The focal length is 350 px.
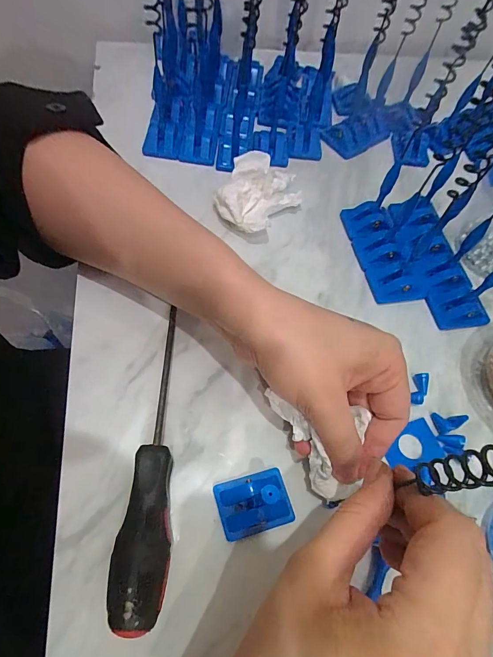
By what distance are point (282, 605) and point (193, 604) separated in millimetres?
85

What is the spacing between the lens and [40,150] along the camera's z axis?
0.236 m

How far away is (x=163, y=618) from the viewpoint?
6.35 inches

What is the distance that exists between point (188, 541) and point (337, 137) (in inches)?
15.36

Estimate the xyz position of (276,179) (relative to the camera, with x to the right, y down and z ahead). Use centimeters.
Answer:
(2.3, -11.7, 32.4)

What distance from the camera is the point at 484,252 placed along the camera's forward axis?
32.7 centimetres

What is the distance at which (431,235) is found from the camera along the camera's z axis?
1.049ft

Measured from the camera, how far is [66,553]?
17.1 cm

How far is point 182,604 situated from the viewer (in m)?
0.167

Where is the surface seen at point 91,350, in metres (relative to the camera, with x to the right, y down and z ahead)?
(-0.113, 0.020, 0.246)

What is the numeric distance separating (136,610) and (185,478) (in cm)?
7.6

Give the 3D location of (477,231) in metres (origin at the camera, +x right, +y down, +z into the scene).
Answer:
(0.169, -0.064, 0.283)

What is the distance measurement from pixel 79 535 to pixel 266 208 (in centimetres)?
28.7

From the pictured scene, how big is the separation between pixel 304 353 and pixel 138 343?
135mm

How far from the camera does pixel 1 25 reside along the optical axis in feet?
1.625

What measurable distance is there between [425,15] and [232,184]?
0.666ft

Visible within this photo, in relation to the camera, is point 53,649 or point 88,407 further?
point 88,407

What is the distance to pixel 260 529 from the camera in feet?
0.614

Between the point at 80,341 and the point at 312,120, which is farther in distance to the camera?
the point at 312,120

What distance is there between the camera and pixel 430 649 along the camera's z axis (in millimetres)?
83

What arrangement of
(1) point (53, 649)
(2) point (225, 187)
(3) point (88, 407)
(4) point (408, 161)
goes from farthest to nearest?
(4) point (408, 161) → (2) point (225, 187) → (3) point (88, 407) → (1) point (53, 649)

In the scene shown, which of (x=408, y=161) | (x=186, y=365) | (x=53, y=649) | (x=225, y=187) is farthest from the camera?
(x=408, y=161)

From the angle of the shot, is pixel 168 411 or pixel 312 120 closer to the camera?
pixel 168 411
